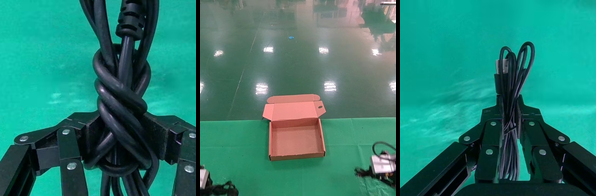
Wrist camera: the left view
The camera sees the surface at <14, 14> at a depth of 291 millimetres.
The surface at <41, 78> sits 297 millimetres from the camera.
The distance of the surface at <59, 42> from the surface at <195, 63> is about 187 millimetres.
From the lens, the surface at <20, 120> is about 304 millimetres away.
Along the camera's viewing axis, the surface at <59, 42> is 290 millimetres out.
Looking through the camera, the surface at <195, 63> is about 296 millimetres away.
